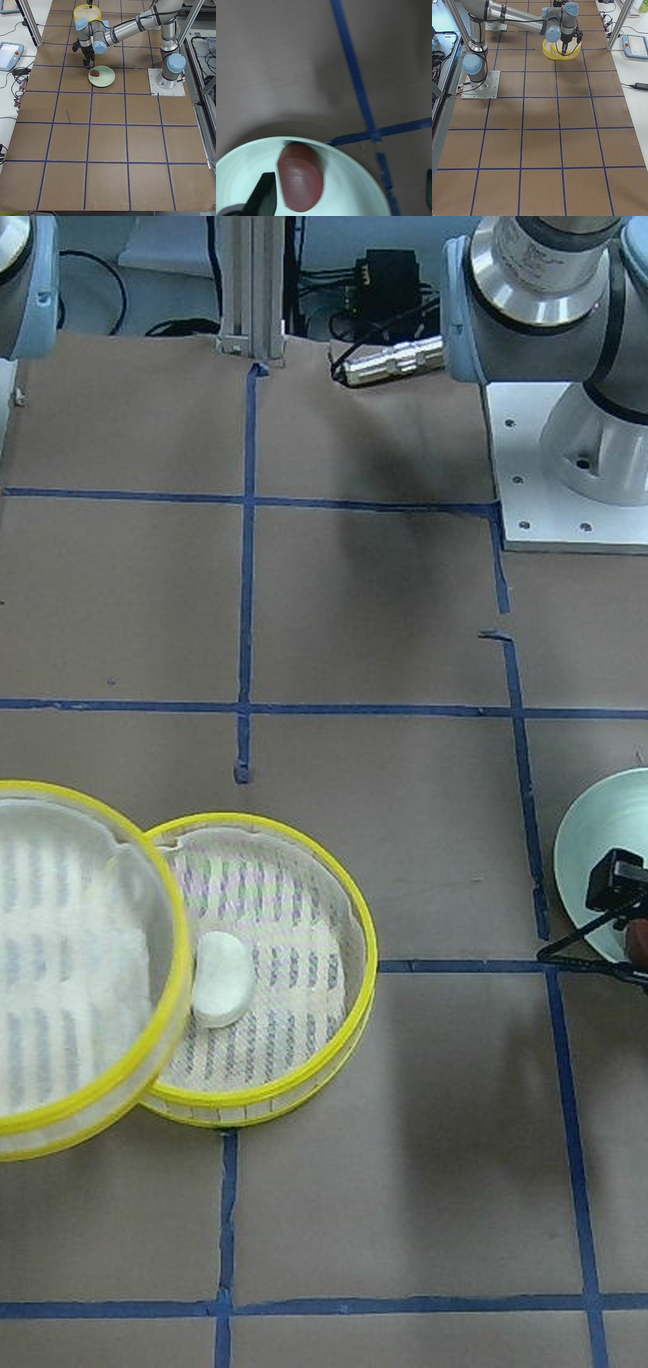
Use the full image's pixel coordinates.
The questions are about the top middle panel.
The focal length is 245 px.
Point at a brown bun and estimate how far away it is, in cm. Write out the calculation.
Pixel: (300, 176)
Edges: (280, 181), (323, 172)
Apparent span = sqrt((323 - 280)^2 + (181 - 172)^2) = 44 px
True span ≈ 3.9 cm
Distance = focal length * true span / apparent span = 245 * 3.9 / 44 = 21.7 cm
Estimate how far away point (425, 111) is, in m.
0.227
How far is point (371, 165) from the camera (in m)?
0.248
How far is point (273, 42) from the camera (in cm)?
22.2
